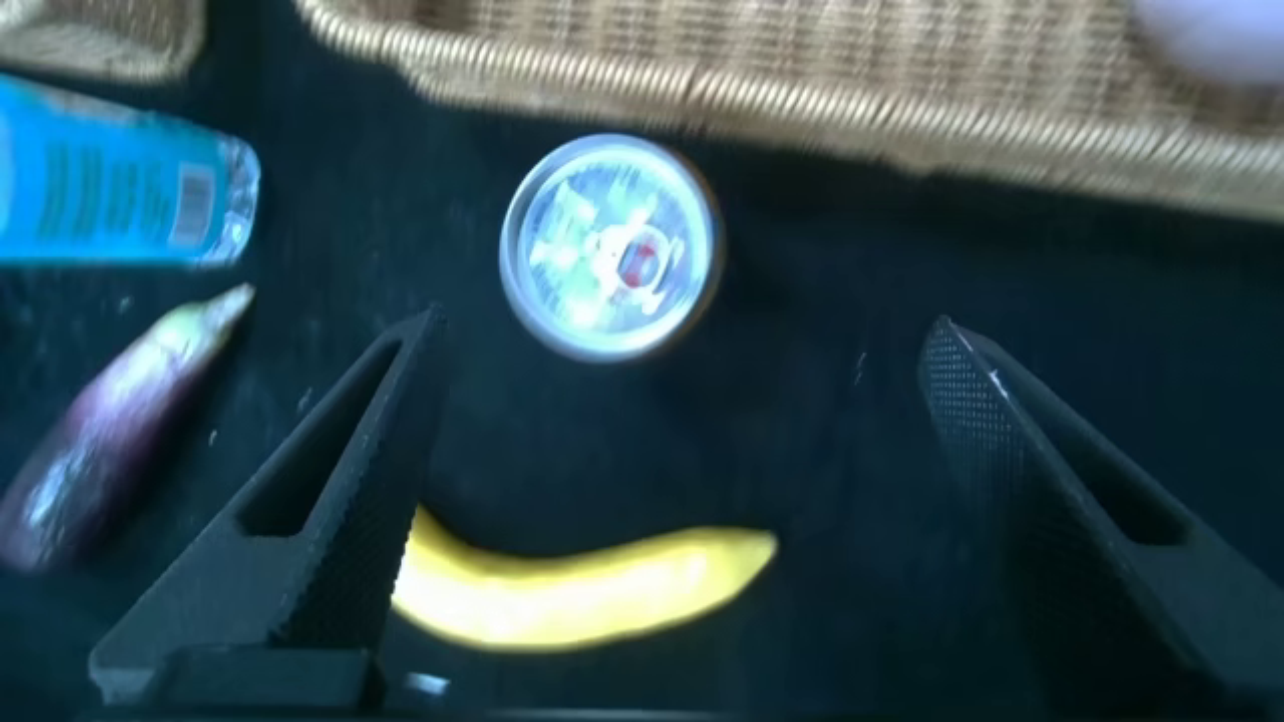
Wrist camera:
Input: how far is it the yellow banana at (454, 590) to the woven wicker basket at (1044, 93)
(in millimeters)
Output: Just about 298 mm.
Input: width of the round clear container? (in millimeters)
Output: roughly 62 mm
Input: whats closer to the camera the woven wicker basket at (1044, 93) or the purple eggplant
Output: The woven wicker basket, I think.
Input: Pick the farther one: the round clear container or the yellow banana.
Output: Farther: the yellow banana
